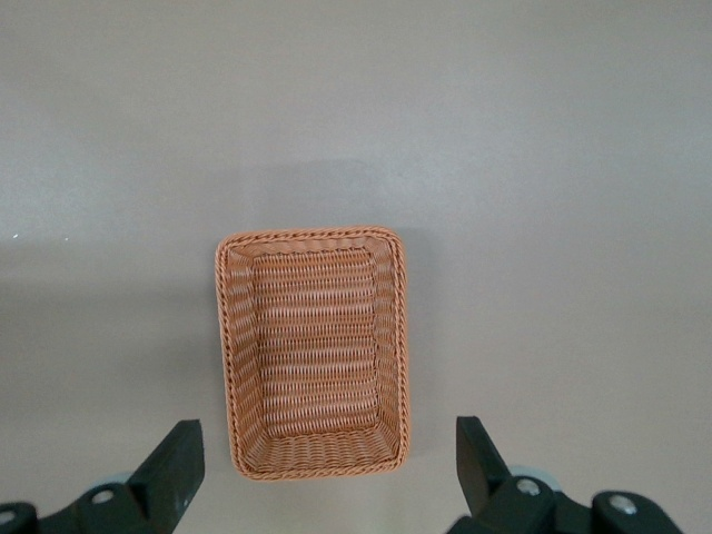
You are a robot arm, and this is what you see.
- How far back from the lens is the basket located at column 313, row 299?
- Seen from the camera, the basket located at column 313, row 299 lies at a depth of 615 mm.
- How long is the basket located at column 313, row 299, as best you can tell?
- The actual length of the basket located at column 313, row 299 is close to 339 mm.
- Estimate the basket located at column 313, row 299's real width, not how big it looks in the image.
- The basket located at column 313, row 299 measures 241 mm across.
